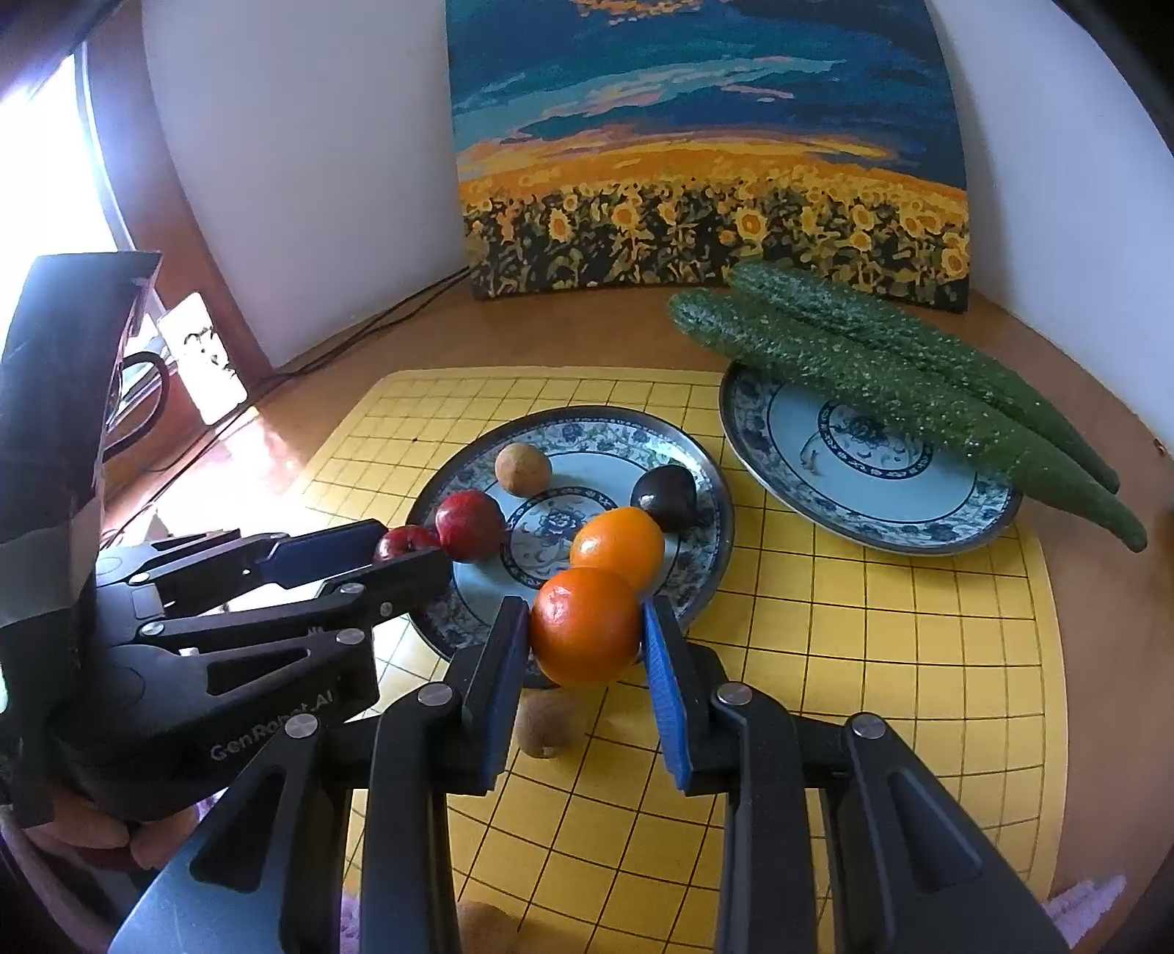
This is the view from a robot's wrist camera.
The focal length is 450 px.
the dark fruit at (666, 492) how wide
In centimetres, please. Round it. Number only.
3
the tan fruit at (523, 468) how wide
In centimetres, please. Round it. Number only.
3
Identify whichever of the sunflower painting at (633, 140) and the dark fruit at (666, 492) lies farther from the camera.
sunflower painting
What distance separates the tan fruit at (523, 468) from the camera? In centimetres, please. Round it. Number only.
20
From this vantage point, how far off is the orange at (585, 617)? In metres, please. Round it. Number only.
0.11
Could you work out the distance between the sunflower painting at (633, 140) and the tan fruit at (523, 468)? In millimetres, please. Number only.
322
